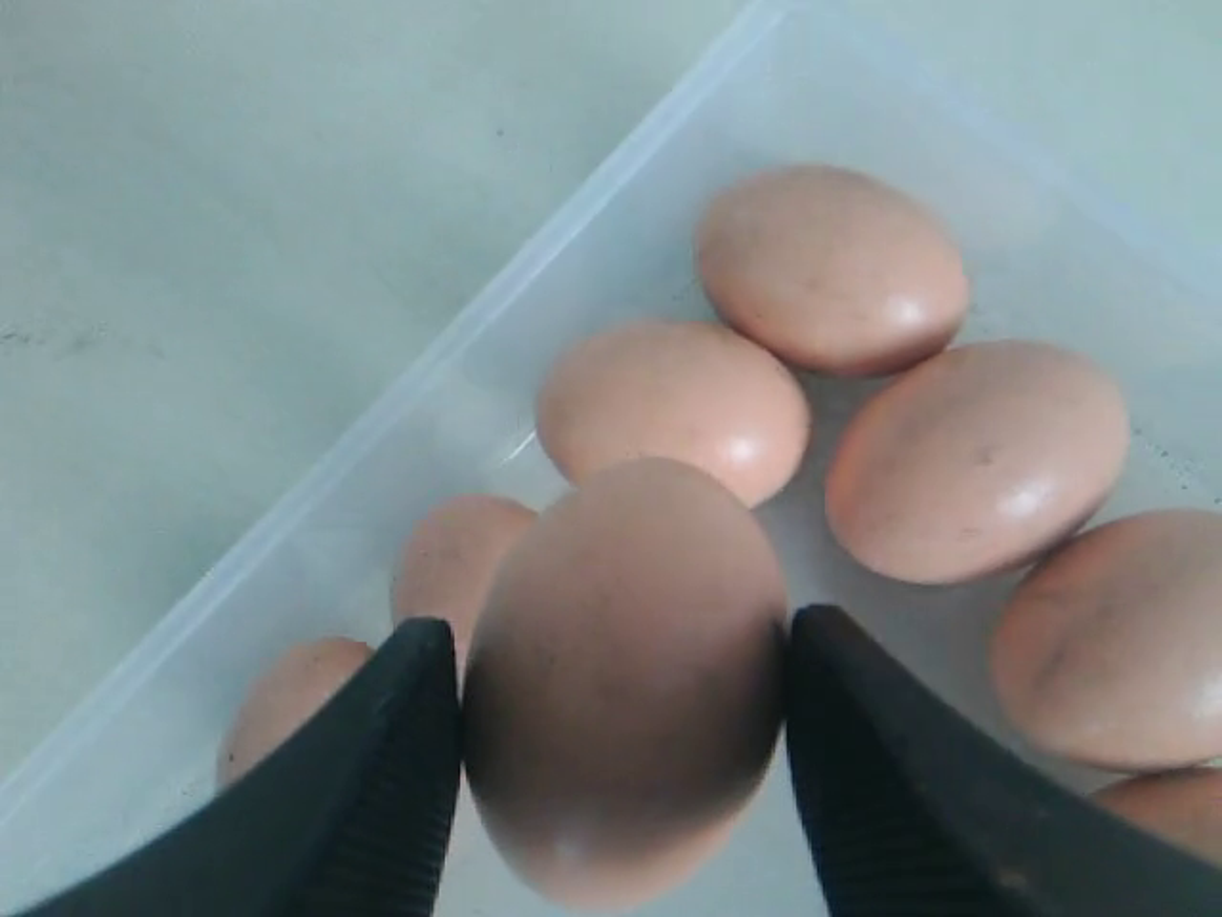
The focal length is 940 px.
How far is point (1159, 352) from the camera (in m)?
0.21
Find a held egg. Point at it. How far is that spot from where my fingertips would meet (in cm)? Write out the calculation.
Where the fingertips would meet: at (620, 686), depth ≈ 12.0 cm
Held egg: at (621, 734), depth ≈ 10.1 cm
Ahead = object depth - fingertip depth = 10.1 - 12.0 = -1.9 cm
Right of the fingertips ≈ 0.0 cm
Down from the fingertips ≈ 0.0 cm
Distance = √(ahead² + right² + down²) = √((-1.9)² + 0.0² + 0.0²) = 1.9 cm
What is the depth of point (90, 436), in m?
0.25
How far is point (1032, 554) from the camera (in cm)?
16.9
